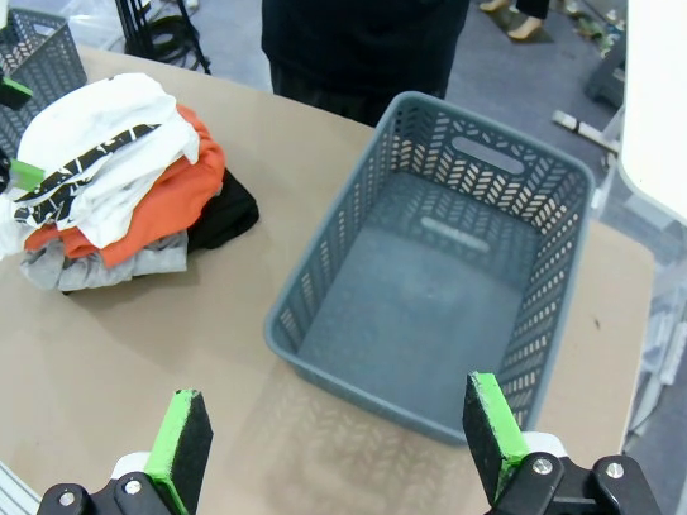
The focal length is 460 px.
Q: Is it pixel (631,204) or pixel (74,338) that's closer to the camera?
A: Closer: pixel (74,338)
Q: Is it pixel (109,432) or pixel (100,18) that's closer to the camera?
A: Closer: pixel (109,432)
Q: Is it pixel (475,427) or pixel (630,229) that's closer to the camera?
A: Closer: pixel (475,427)
